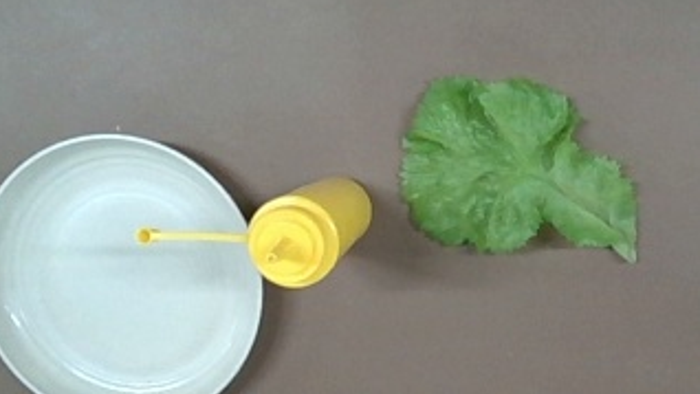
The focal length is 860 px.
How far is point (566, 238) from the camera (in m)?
0.568
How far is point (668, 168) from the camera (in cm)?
55.7
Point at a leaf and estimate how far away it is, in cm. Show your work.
Position in the image: (498, 168)
Edge pixels: (404, 159), (622, 173)
Size in pixels = √((622 - 404)² + (173 - 159)²) = 218 px
True size ≈ 14.1 cm
Depth = focal length · true size / size in pixels = 860 · 14.1 / 218 = 55.6 cm
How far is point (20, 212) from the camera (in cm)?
56.9
